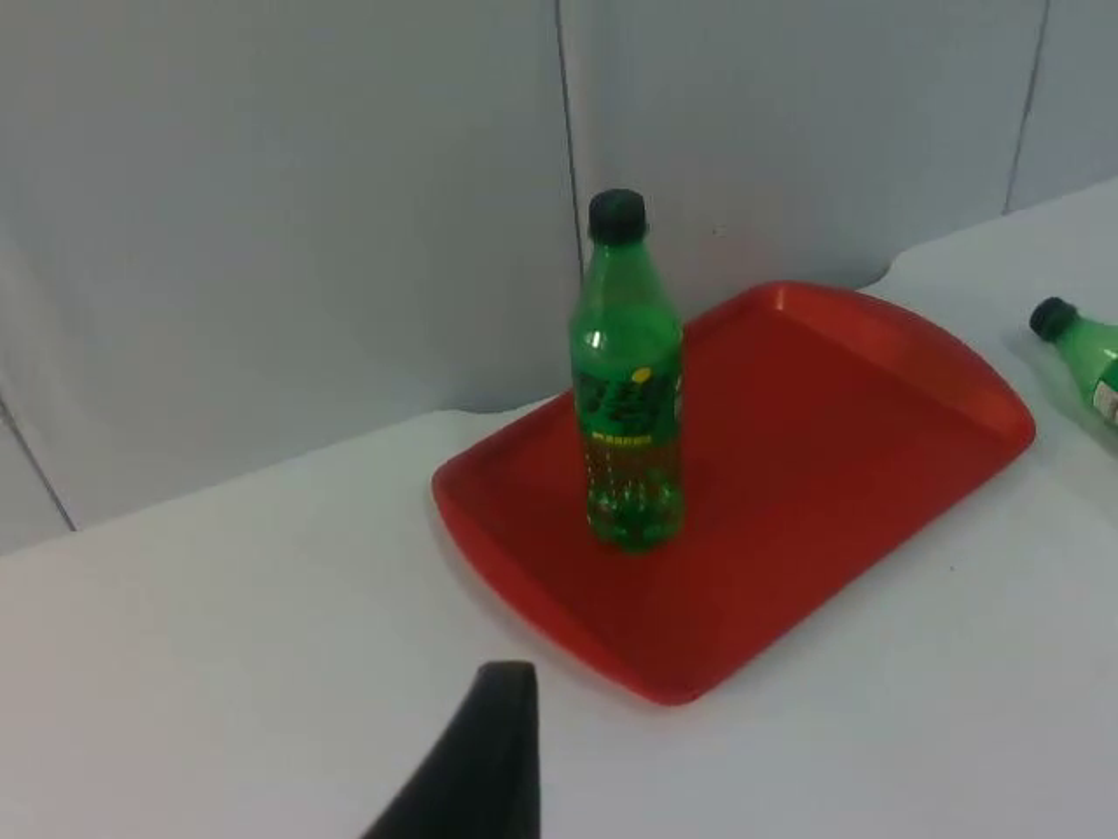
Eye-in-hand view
> Tell me the distance between the standing bottle at (628,422) and the tray at (839,439).
about 21.7 centimeters
> How much jaw opening does the standing bottle at (628,422) require?
about 6.2 centimeters
> Need to know the nearer one: the tray at (839,439) or the standing bottle at (628,422).
the standing bottle
